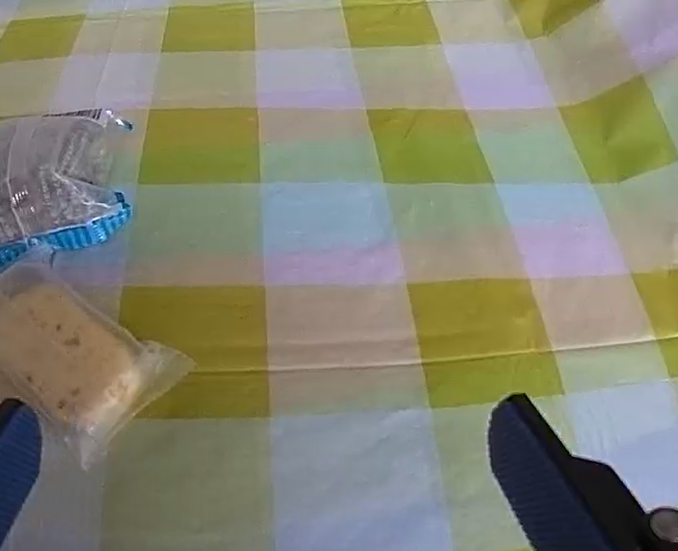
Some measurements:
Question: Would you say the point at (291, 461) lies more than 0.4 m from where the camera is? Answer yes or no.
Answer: no

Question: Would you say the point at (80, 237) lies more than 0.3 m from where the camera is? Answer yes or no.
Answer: no

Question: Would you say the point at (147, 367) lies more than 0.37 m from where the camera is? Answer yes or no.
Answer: no

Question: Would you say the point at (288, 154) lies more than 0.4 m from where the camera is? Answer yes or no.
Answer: no

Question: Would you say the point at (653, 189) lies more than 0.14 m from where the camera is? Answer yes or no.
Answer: yes

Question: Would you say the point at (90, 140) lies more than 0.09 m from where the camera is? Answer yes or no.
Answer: yes

